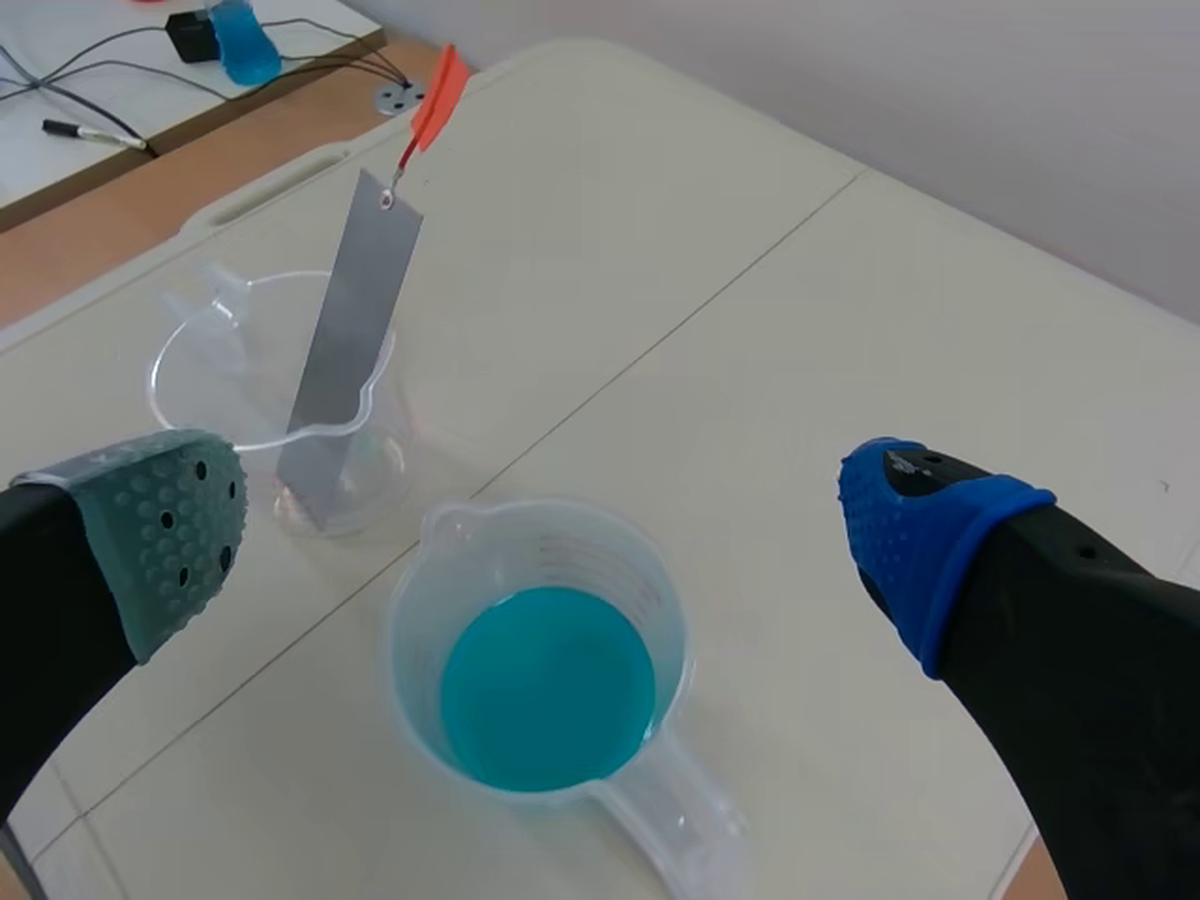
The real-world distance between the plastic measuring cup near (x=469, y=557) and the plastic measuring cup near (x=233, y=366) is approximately 14.8cm.
